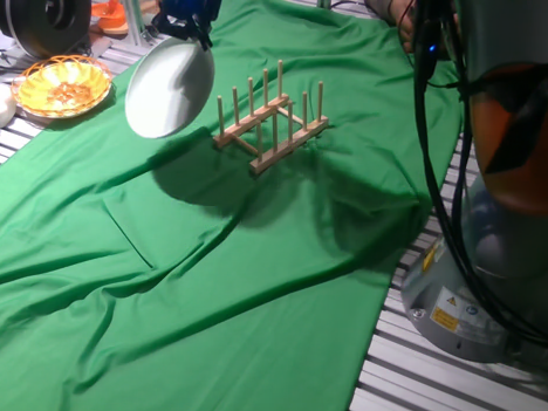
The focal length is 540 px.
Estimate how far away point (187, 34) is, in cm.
87.2
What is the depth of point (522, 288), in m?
0.666
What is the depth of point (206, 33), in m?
0.888
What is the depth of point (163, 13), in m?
0.825
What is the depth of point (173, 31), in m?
0.847
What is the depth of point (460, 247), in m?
0.686
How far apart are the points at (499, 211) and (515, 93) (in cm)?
12.3
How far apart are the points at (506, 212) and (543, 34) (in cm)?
17.0
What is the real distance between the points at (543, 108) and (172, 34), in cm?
56.3
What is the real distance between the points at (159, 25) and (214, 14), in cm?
9.6
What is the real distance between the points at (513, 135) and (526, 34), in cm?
8.8
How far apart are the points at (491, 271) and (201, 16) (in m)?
0.563
